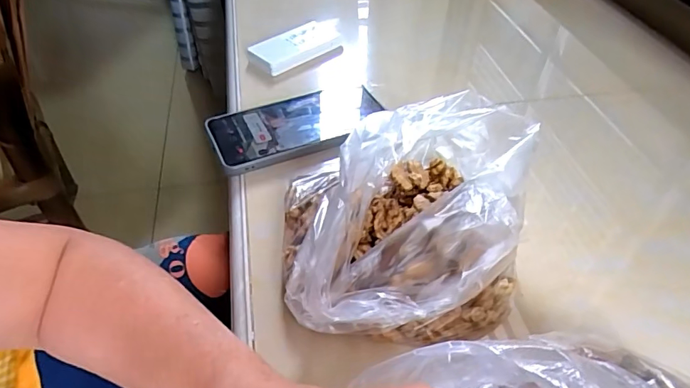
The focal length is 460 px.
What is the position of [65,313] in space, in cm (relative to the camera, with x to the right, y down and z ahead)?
(-16.3, 6.9, 26.8)

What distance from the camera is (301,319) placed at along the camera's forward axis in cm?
27.1

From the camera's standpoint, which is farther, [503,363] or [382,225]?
[382,225]

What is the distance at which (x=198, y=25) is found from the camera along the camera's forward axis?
40.71 inches

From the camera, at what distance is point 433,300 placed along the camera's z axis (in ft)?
0.834

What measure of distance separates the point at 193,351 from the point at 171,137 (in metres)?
1.351

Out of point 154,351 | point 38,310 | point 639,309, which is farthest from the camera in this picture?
point 639,309

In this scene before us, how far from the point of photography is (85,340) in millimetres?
266

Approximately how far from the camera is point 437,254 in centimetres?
27.4

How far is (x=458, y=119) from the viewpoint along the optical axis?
31.2 centimetres

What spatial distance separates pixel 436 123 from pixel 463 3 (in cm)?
94.9

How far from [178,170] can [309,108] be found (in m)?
1.172

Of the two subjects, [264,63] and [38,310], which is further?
[264,63]

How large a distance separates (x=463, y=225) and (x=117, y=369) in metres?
0.215

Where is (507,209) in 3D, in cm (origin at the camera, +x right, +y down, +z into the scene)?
(9.8, 0.9, 27.8)

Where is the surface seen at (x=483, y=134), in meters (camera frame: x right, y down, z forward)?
(0.100, -0.043, 0.335)

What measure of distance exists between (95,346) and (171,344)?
64 millimetres

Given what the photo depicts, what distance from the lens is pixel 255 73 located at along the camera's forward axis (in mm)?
496

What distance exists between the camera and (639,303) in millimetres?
316

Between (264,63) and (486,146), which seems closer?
(486,146)

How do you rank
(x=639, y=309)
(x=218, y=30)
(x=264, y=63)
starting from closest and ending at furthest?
(x=639, y=309), (x=264, y=63), (x=218, y=30)

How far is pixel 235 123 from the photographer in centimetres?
42.1

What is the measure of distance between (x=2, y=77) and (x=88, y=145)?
1.182 m
